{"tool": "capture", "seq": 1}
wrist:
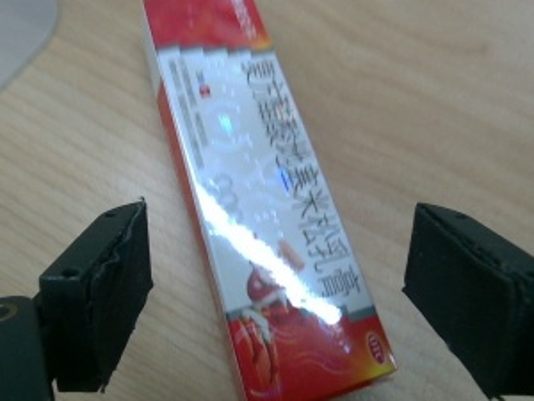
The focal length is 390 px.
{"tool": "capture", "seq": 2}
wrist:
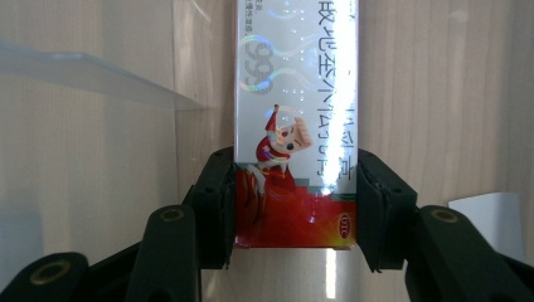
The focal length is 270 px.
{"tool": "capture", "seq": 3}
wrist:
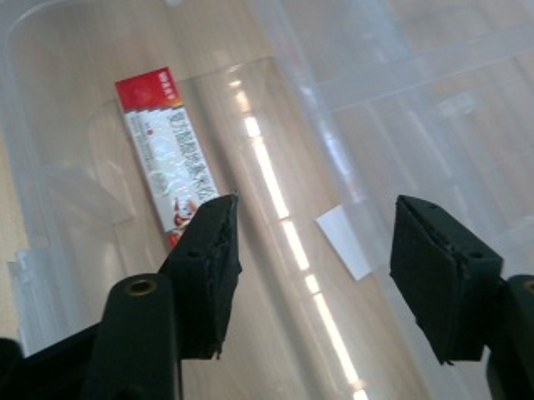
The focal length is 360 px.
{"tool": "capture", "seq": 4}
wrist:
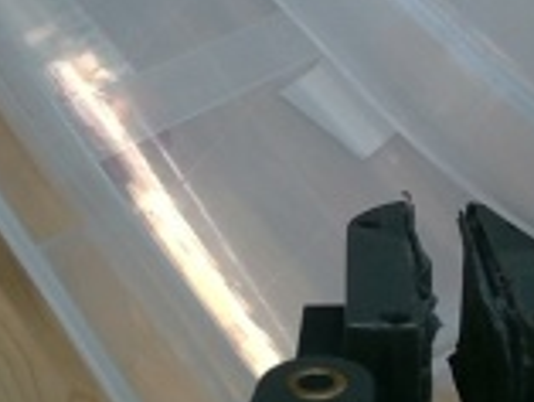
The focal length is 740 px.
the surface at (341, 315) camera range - 9.4 cm
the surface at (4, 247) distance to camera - 29.9 cm
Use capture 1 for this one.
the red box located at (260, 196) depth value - 11.3 cm
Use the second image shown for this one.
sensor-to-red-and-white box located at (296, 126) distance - 9.1 cm
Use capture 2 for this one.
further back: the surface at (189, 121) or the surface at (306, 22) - the surface at (189, 121)
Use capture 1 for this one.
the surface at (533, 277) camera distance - 6.7 cm
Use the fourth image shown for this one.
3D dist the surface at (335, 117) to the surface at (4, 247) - 13.8 cm
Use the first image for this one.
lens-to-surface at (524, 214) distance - 15.2 cm
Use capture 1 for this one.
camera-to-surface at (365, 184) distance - 14.7 cm
